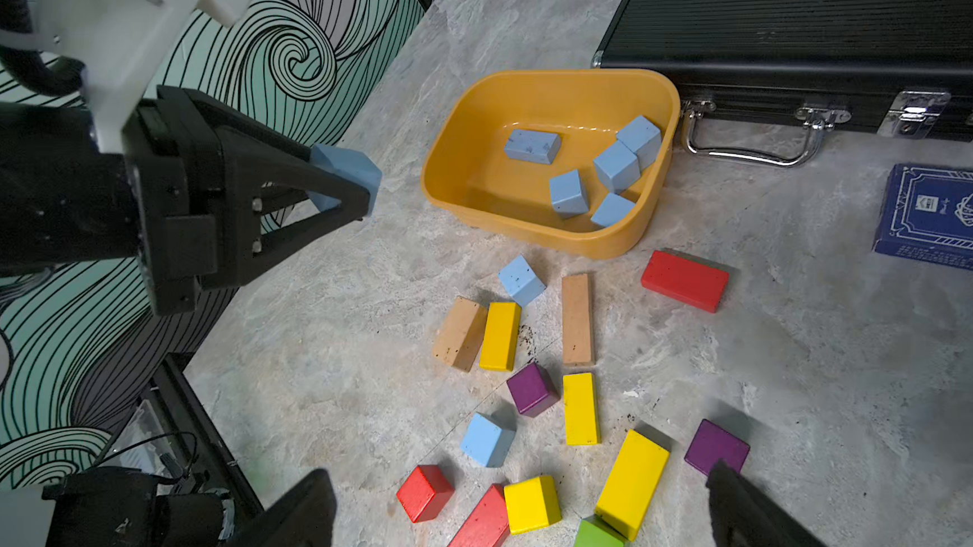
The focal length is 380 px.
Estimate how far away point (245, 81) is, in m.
0.570
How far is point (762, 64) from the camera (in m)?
0.295
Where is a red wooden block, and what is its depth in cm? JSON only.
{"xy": [695, 284], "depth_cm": 30.0}
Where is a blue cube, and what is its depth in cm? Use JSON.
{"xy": [485, 445], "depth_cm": 30.3}
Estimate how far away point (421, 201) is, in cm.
47.7
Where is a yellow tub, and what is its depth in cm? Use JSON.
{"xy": [575, 104], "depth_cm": 40.1}
